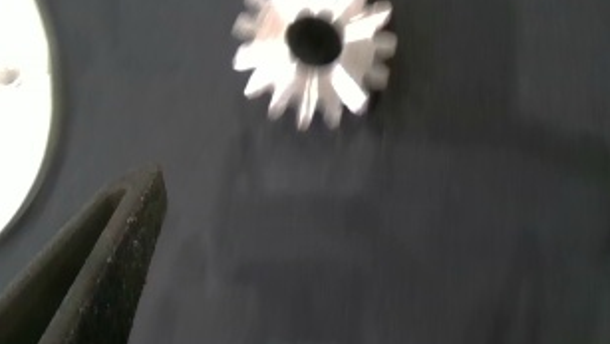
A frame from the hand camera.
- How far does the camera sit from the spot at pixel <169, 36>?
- about 0.201 m
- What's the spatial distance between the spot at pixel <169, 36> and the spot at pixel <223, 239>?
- about 0.065 m
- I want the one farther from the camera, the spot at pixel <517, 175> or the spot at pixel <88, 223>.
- the spot at pixel <517, 175>
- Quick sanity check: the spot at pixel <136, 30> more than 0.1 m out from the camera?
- yes
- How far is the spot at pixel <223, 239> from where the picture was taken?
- about 0.213 m
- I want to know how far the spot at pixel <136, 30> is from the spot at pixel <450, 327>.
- about 0.135 m
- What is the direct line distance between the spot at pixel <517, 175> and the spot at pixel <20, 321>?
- about 0.147 m
